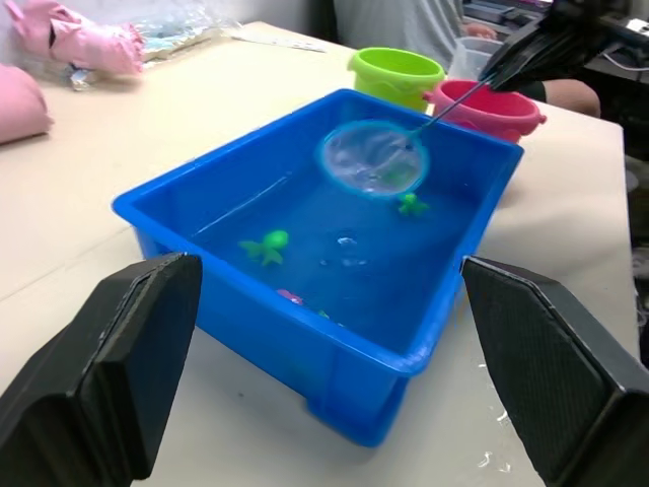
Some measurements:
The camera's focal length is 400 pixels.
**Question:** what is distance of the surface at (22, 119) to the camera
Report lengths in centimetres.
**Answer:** 43.0

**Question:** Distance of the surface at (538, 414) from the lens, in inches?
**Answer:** 2.7

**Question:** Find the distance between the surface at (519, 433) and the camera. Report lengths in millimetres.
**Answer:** 74

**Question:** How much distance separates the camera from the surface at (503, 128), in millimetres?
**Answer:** 377

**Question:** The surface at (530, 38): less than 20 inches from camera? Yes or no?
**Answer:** Yes

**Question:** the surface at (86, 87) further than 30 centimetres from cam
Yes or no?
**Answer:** Yes

